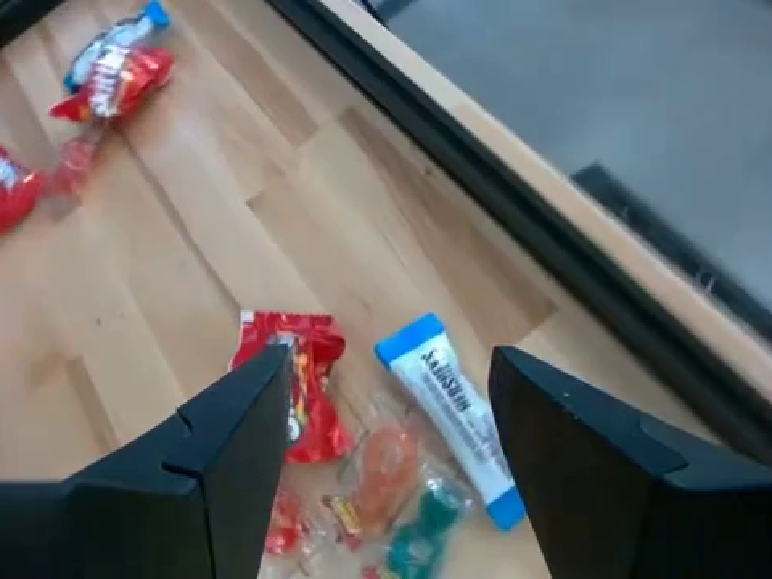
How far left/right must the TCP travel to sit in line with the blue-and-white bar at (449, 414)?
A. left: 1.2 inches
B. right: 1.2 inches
B

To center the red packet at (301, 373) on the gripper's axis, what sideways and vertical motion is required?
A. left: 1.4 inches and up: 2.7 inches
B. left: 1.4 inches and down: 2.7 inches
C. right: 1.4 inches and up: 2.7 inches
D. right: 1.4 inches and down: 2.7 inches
B

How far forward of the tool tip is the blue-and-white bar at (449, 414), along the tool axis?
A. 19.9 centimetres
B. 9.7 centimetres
B

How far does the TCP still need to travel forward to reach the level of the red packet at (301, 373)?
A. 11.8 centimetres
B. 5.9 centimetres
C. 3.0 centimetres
A

